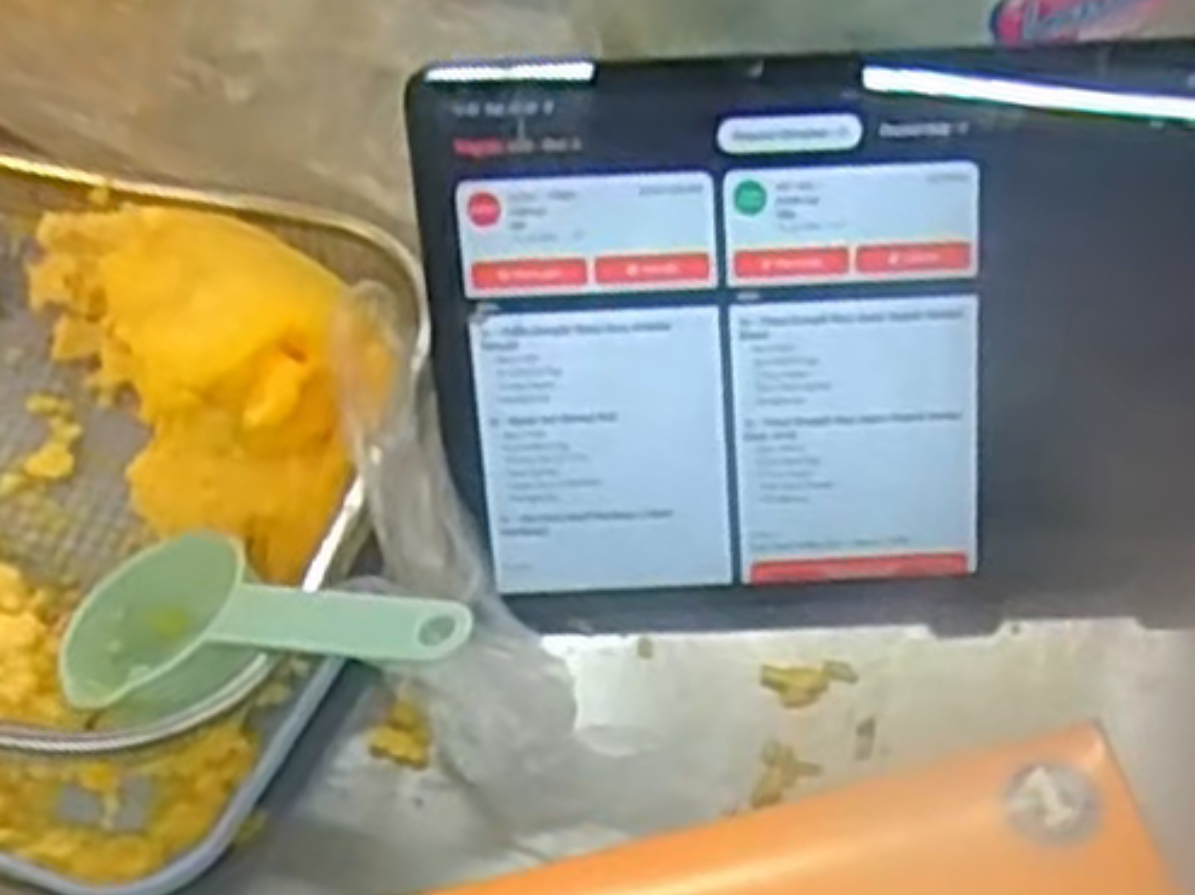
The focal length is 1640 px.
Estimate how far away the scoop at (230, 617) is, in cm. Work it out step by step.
Endpoints: (59, 684), (465, 607)
Real size ≈ 11.6 cm
Size in the image = √((465 − 59)² + (684 − 607)²) = 413 px
Depth = focal length × real size ÷ size in the image = 1640 × 11.6 ÷ 413 = 46.1 cm
